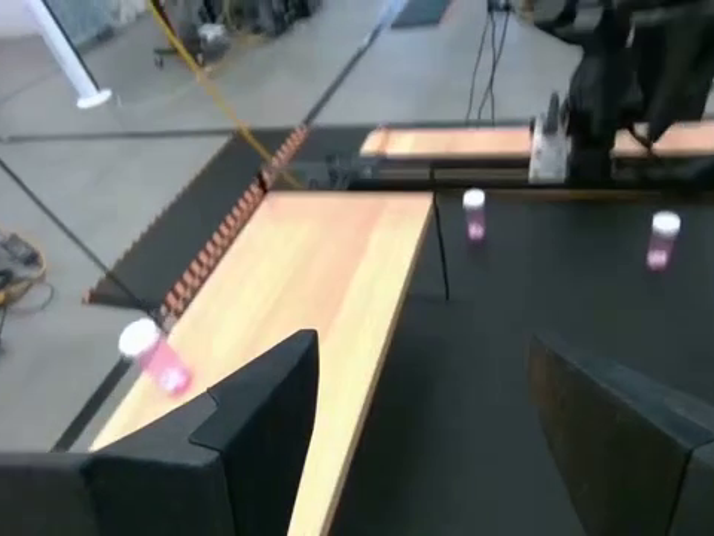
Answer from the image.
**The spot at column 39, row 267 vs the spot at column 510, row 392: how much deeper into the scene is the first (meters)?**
2.01 m

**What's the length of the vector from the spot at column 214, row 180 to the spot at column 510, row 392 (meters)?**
2.44 m

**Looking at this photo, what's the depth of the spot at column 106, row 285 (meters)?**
2.26 m

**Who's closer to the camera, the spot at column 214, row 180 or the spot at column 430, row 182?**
the spot at column 430, row 182

